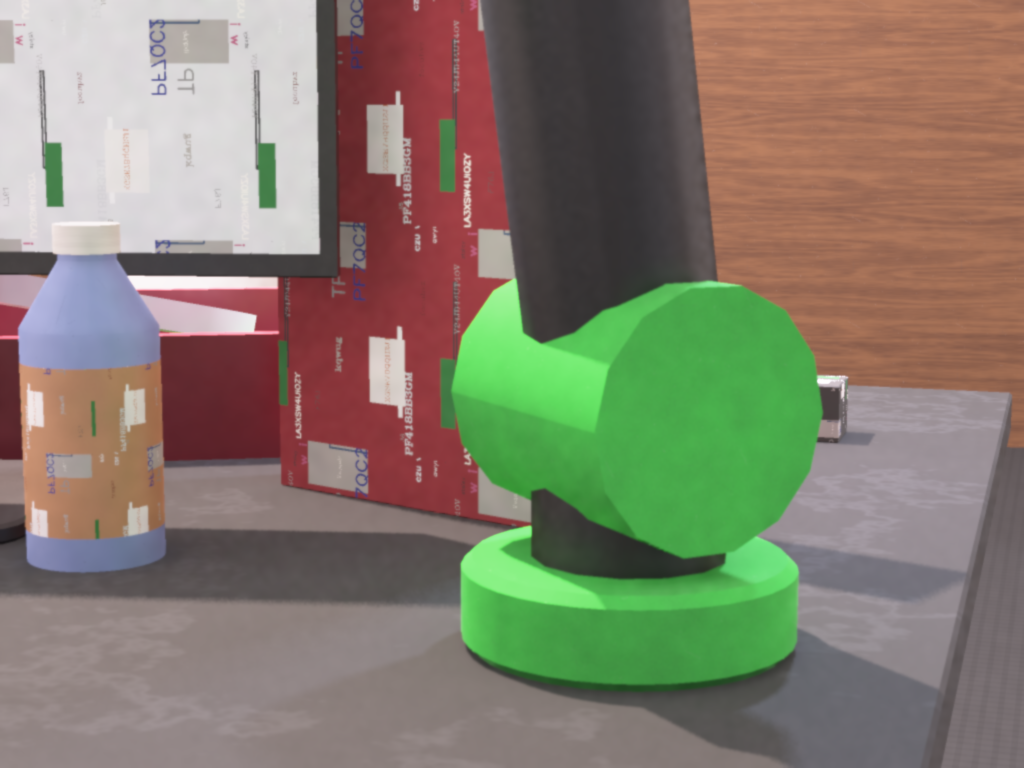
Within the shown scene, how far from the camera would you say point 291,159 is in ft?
2.887

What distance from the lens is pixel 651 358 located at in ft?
2.021

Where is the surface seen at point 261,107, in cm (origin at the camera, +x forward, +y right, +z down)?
(87.7, -12.4, -13.6)

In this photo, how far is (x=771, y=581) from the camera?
0.652 meters

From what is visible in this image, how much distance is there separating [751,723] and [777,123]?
13.881 ft

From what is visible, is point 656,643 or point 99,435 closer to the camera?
point 656,643

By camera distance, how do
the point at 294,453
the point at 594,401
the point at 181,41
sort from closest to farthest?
the point at 594,401
the point at 181,41
the point at 294,453

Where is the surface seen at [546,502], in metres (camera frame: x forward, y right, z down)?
(0.664, 0.013, 0.044)

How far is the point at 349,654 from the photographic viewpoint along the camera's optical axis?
0.676 metres

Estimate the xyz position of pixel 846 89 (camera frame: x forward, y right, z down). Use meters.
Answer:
(4.672, 0.879, -0.774)

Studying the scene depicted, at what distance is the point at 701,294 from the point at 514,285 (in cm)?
10.2

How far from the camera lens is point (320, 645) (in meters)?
0.687

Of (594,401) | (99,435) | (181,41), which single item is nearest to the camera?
(594,401)

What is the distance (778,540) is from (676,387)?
0.850 feet

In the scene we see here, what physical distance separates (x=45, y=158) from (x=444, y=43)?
0.208 metres

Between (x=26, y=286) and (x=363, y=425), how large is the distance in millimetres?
274

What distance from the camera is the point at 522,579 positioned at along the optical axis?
25.57 inches

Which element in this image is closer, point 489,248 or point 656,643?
point 656,643

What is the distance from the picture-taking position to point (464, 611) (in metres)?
0.677

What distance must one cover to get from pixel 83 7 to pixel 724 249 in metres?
3.975

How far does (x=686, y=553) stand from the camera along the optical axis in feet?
2.080

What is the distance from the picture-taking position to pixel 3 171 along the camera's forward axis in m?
0.893

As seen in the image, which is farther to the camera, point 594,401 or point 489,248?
point 489,248
